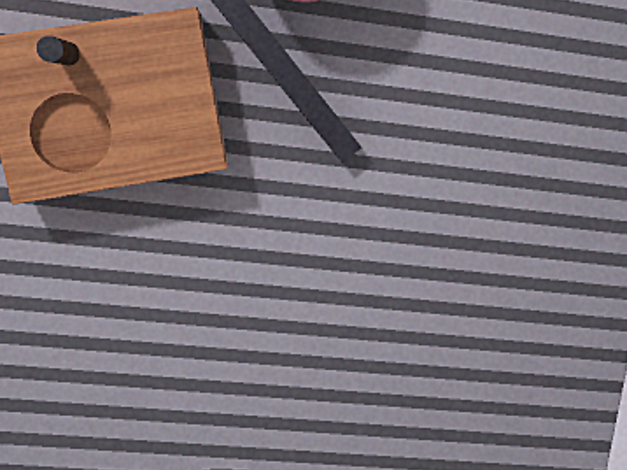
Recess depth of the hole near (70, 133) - 0.8cm
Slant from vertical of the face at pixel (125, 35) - 90°
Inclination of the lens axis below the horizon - 79°
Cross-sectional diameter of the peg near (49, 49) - 1.2cm
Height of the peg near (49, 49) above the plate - 3.6cm
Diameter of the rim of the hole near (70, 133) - 4.0cm
